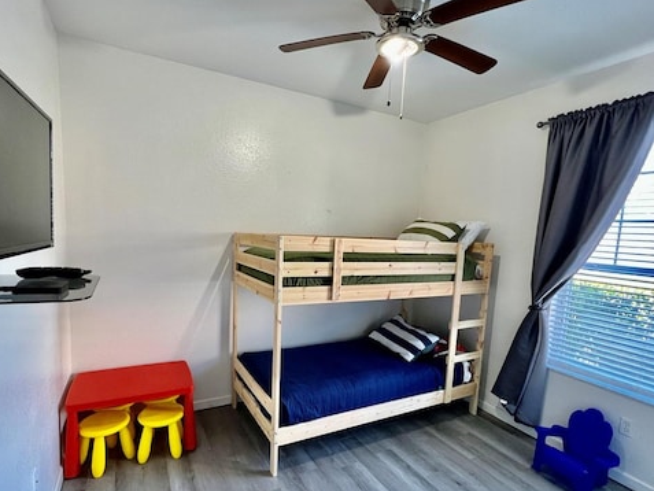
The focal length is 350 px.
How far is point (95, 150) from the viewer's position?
234 cm

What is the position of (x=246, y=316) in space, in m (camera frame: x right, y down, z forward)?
(-0.66, 0.59, 2.83)

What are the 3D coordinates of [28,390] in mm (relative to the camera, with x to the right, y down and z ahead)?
(-1221, 596, 1384)

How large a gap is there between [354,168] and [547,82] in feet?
5.08

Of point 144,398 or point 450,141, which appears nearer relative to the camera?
point 144,398

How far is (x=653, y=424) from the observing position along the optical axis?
6.42 ft

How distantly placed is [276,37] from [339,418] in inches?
93.1

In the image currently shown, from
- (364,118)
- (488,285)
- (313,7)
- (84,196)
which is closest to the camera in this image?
(313,7)

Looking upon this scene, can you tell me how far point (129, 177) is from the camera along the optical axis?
244 centimetres

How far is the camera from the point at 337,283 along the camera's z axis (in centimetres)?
213

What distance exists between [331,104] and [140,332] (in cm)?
240

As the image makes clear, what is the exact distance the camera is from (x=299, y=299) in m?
2.04

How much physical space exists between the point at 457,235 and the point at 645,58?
4.76 ft

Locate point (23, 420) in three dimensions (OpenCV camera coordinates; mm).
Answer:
(-1184, 687, 1314)

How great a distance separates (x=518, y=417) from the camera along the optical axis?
97.8 inches

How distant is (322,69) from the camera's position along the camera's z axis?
2.56 metres

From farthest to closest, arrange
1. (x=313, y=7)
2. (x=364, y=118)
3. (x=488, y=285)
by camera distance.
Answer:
(x=364, y=118) > (x=488, y=285) > (x=313, y=7)

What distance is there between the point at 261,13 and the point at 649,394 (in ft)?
9.92

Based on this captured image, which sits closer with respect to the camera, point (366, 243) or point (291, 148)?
point (366, 243)

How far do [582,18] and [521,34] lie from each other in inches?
10.5

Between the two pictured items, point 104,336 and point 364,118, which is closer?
point 104,336

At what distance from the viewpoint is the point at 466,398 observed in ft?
9.68

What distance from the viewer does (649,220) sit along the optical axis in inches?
82.3
